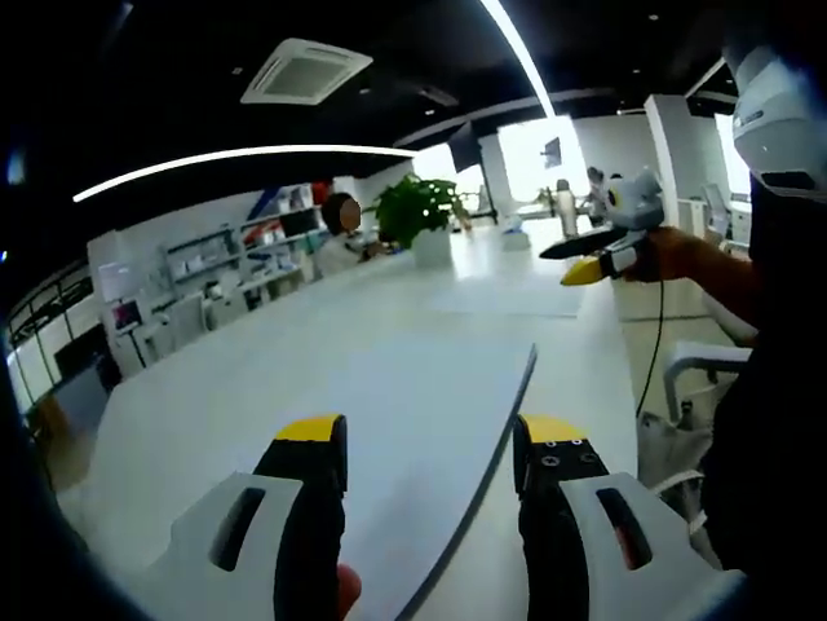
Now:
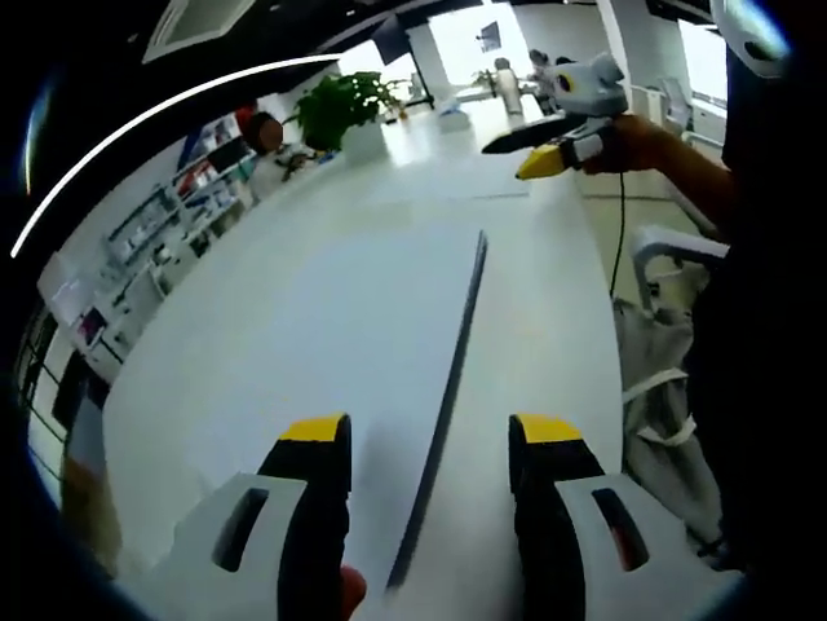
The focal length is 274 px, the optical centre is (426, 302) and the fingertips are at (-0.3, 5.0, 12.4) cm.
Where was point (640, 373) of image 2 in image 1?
[657, 476]
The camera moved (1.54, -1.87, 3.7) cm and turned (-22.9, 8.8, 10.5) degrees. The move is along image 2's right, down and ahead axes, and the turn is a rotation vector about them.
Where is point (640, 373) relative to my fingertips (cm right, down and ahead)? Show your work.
Same point in image 1: (657, 476)
Lens distortion: too large to triangulate
Depth ≈ 22.1 cm
Right of the camera ≈ 22.9 cm
Down from the camera ≈ 7.6 cm
Offset = (right, down, depth) - fingertips = (22.9, 7.6, 22.1) - (-0.3, 5.0, 12.4) = (23.2, 2.6, 9.7) cm
Between the fingers? no
